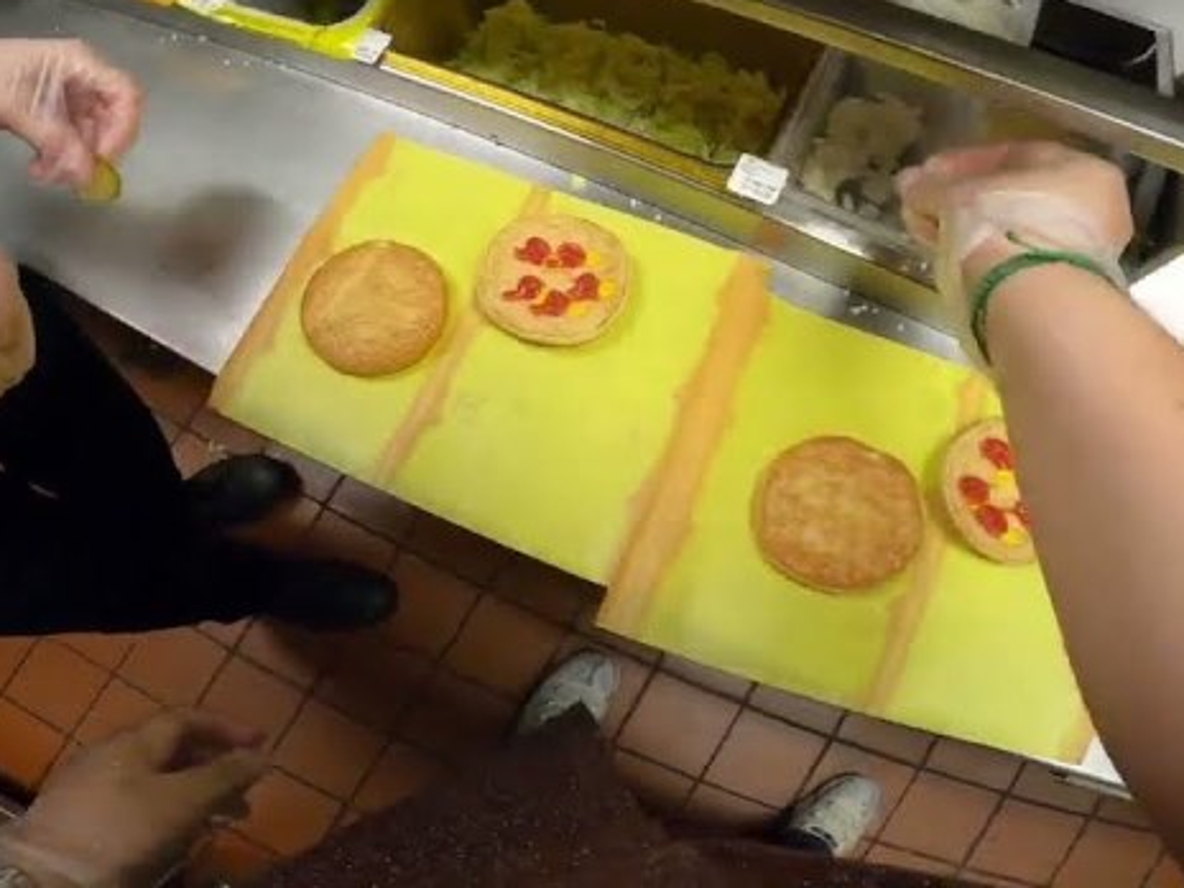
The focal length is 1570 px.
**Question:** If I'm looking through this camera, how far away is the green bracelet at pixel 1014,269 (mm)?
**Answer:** 667

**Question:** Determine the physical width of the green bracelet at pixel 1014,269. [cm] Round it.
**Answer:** 6

